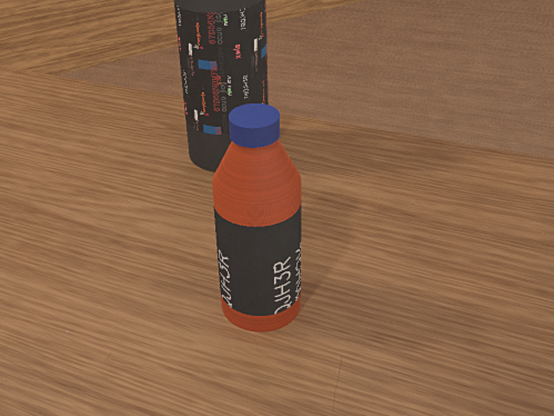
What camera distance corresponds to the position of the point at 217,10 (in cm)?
55.0

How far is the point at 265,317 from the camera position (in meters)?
0.474

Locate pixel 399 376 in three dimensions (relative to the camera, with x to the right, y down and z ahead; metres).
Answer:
(0.075, 0.104, 0.452)

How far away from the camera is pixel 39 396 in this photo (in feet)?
1.434

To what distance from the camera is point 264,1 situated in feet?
1.893

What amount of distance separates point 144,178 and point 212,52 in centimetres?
13.5

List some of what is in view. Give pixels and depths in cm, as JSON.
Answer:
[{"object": "bottle", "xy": [258, 223], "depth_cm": 42.8}]

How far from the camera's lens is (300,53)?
292.4cm

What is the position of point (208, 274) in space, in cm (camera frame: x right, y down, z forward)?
(-5.2, 4.9, 52.9)

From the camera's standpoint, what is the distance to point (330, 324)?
1.601 feet

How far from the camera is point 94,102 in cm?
75.5

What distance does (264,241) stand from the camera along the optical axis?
43.7cm
